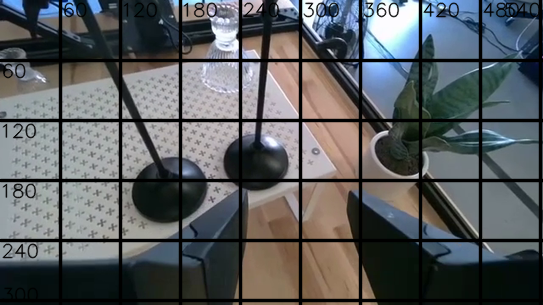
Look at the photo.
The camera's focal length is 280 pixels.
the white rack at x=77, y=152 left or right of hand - left
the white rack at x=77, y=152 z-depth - 28.3 centimeters
